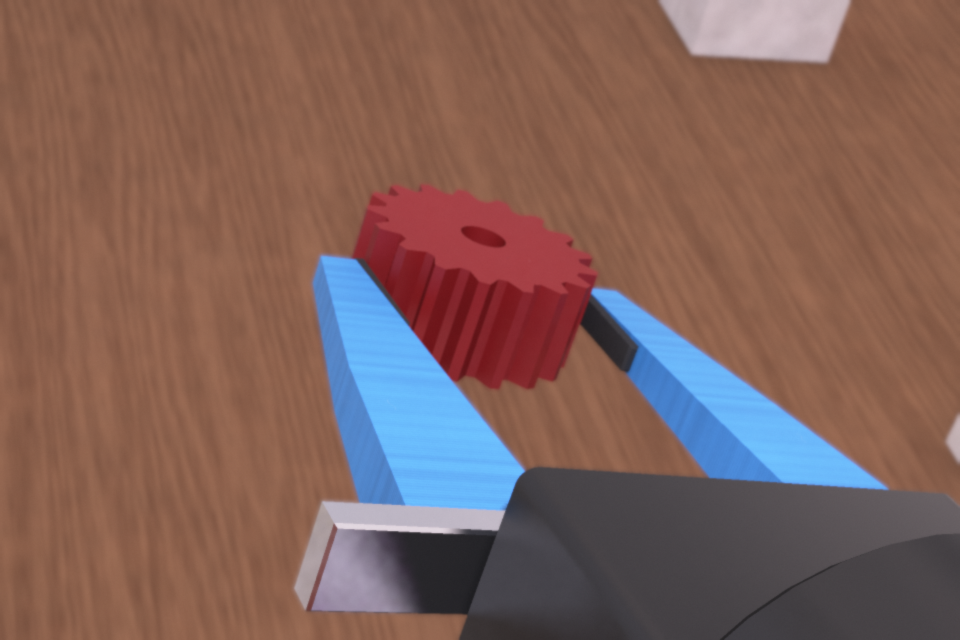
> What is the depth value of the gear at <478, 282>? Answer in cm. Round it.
It's roughly 32 centimeters from the lens.
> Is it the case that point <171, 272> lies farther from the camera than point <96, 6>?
No.
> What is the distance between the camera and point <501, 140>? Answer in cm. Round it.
Somewhere near 237 centimeters.
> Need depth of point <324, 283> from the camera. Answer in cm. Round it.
The depth is 32 centimeters.
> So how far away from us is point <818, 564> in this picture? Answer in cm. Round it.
I'd say 24 centimeters.
